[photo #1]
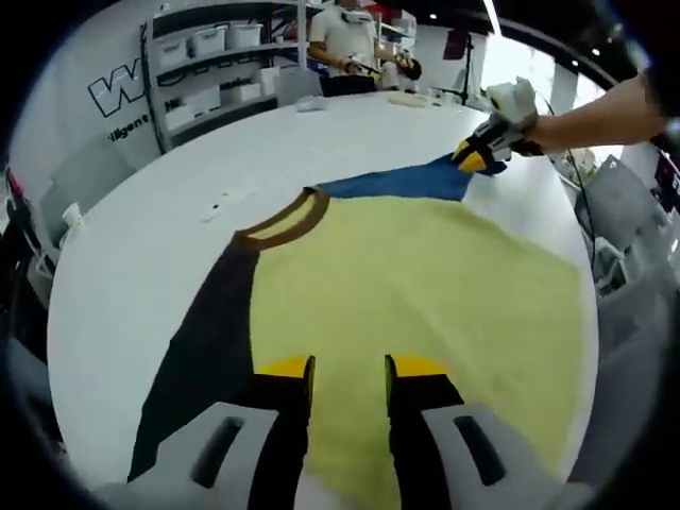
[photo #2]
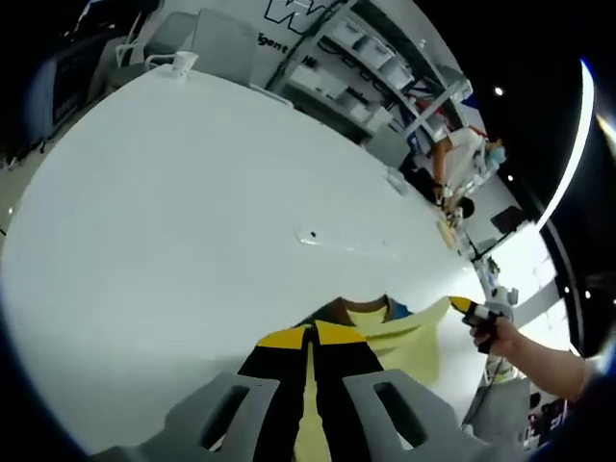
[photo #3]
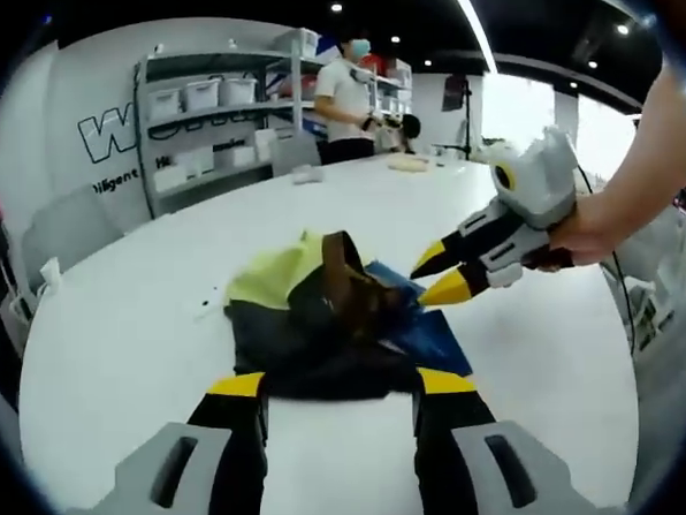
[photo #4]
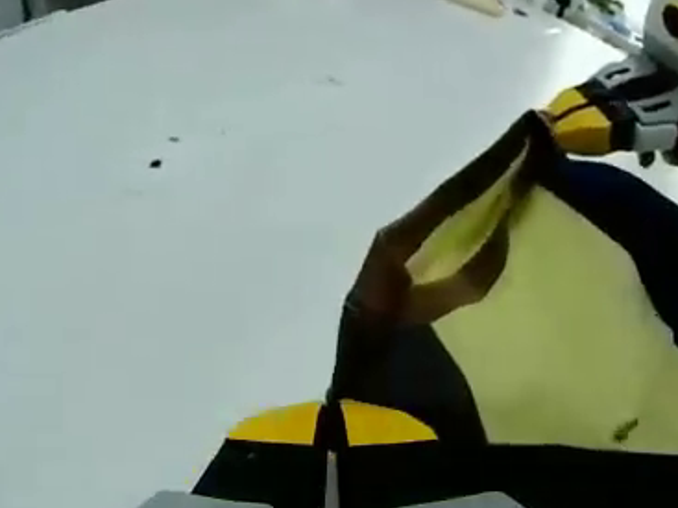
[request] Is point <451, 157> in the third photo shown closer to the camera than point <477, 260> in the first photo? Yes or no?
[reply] no
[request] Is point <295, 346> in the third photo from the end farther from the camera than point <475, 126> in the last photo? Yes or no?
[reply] no
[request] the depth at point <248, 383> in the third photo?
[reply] about 87mm
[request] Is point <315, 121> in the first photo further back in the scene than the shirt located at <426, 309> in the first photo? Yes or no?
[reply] yes
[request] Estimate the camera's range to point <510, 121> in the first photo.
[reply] about 221mm
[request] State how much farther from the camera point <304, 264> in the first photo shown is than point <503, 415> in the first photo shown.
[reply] about 107mm
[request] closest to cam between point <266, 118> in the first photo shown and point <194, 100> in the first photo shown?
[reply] point <266, 118> in the first photo shown
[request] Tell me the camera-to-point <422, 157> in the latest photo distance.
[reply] about 335mm
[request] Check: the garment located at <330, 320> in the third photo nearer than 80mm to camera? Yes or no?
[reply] no
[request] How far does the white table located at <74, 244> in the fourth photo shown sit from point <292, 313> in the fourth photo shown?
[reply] about 149mm
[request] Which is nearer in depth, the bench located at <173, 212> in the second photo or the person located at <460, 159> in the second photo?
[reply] the bench
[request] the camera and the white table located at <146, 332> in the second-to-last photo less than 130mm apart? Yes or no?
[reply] no
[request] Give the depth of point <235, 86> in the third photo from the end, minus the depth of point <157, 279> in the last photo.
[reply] 318mm
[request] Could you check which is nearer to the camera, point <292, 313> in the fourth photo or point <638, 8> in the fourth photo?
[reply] point <292, 313> in the fourth photo
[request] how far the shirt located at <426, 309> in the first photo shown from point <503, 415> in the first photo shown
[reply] about 124mm
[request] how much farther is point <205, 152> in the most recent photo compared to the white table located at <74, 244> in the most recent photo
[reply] about 79mm
